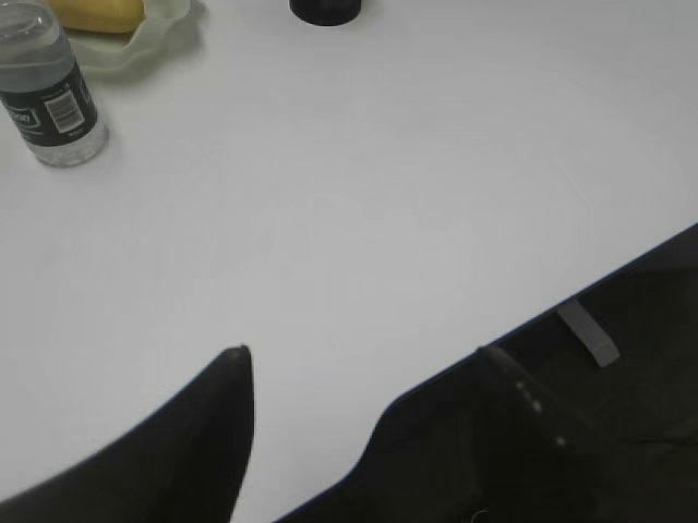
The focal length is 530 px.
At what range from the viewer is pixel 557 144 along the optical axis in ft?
1.593

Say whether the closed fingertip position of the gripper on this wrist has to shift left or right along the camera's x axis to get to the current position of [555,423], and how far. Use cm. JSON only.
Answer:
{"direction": "right", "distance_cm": 3.0}

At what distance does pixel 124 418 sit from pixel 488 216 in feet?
0.978

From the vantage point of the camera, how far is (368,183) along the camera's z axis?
445 millimetres

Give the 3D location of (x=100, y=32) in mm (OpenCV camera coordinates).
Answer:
(-239, -202, 521)

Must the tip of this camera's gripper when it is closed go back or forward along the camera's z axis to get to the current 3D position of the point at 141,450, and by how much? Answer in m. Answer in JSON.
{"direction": "back", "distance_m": 0.043}

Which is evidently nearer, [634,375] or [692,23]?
[692,23]

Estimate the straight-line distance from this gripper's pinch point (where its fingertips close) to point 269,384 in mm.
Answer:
237

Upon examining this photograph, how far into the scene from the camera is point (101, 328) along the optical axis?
14.07 inches

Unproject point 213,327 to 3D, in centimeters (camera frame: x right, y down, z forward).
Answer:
(-9.2, 5.8, 36.3)

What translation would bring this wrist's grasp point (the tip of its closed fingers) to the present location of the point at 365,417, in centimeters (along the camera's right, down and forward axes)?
(0.8, 7.8, 21.5)

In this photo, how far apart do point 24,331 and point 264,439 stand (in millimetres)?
174

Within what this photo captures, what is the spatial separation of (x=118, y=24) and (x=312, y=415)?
15.76 inches

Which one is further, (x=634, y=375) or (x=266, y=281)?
(x=634, y=375)

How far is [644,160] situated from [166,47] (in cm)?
45.8

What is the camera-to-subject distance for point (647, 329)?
1.241 m

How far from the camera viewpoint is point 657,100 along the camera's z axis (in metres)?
0.528

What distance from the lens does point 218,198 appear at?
42.6cm

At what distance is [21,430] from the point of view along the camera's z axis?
0.318 m

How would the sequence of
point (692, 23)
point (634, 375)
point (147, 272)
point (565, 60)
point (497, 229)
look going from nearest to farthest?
point (147, 272)
point (497, 229)
point (565, 60)
point (692, 23)
point (634, 375)

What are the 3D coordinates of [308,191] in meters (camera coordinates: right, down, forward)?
(-0.034, -0.042, 0.436)

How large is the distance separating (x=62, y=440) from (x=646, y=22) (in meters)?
0.680

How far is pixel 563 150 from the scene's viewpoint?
0.481m

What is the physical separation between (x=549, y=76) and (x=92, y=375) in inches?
18.98

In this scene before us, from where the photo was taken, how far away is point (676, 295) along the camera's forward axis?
1301 millimetres

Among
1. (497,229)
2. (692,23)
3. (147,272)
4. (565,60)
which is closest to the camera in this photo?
(147,272)

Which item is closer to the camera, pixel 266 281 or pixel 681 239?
pixel 266 281
